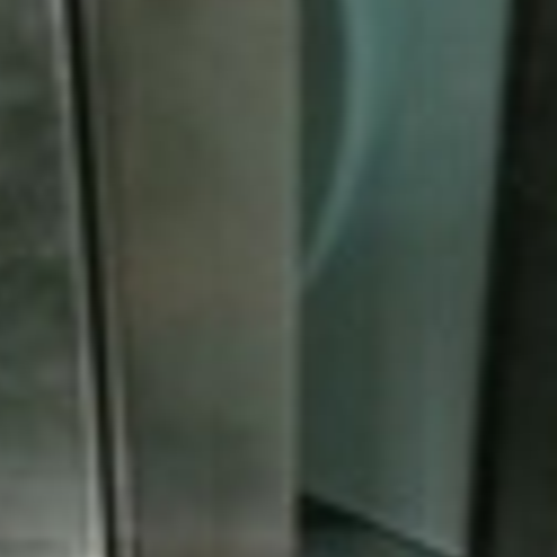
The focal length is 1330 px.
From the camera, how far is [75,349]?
0.128 m

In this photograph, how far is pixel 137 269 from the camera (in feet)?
0.423

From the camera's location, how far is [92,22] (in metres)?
0.117

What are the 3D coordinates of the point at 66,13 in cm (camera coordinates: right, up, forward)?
(-1.8, 2.2, 11.7)

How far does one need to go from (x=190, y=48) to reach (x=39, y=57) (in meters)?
0.015

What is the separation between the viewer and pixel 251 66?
0.134 metres

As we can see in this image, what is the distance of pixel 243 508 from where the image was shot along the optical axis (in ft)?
0.500

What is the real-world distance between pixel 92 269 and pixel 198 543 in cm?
3.9

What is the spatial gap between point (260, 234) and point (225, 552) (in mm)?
38

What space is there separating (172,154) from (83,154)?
0.035 ft

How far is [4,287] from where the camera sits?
129mm

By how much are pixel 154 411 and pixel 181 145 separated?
27 millimetres

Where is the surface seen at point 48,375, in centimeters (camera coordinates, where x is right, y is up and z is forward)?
(-2.2, -1.0, 13.1)

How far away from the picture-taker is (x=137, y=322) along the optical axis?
0.131 meters

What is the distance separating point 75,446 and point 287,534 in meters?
0.039

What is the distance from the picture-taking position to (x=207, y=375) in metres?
0.141

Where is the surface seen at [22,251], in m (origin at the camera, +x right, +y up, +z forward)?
(-0.024, 0.002, 0.127)

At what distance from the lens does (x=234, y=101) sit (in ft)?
0.440
